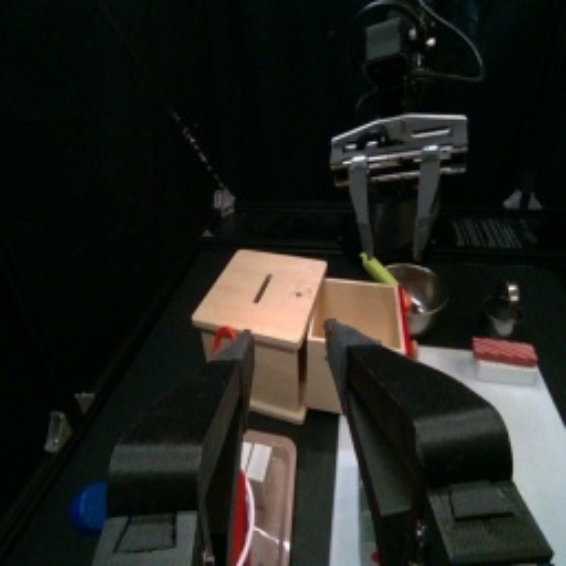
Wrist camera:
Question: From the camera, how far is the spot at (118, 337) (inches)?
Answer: 21.2 inches

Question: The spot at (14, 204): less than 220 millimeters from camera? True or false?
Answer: false

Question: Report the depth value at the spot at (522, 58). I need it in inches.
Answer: 27.5 inches

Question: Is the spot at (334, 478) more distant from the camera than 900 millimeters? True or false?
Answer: false

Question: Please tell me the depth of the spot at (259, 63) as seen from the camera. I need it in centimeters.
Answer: 78.7 centimeters

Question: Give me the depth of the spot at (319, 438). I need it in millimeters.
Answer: 440 millimeters

